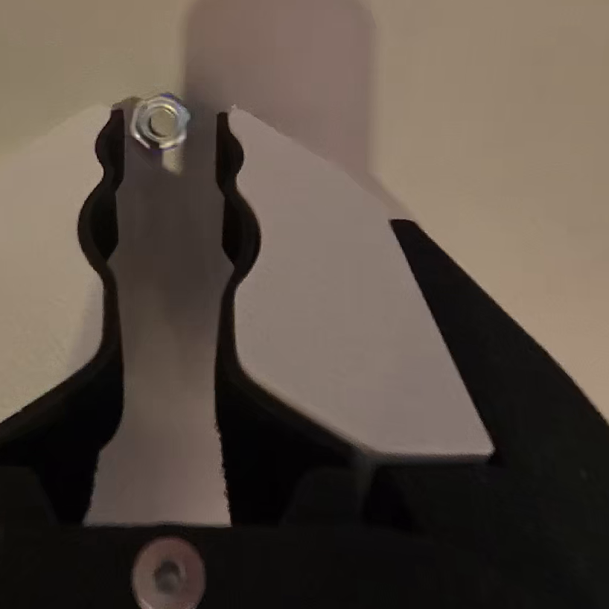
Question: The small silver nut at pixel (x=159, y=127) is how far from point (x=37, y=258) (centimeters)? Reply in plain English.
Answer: A string stretched from point (x=37, y=258) to the small silver nut at pixel (x=159, y=127) would measure 6.7 centimeters.

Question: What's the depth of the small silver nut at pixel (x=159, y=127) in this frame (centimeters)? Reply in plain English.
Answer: From the viewpoint of this photo, the small silver nut at pixel (x=159, y=127) is 13.6 centimeters away.

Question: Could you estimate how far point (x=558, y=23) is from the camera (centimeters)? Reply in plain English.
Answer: The range from the camera to point (x=558, y=23) is 16.2 centimeters.

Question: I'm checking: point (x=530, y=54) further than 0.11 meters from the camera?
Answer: yes

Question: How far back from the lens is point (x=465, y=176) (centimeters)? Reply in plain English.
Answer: The distance between the lens and point (x=465, y=176) is 16.6 centimeters.

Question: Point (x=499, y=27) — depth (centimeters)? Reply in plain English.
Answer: Relative to the camera, point (x=499, y=27) sits at a depth of 15.9 centimeters.

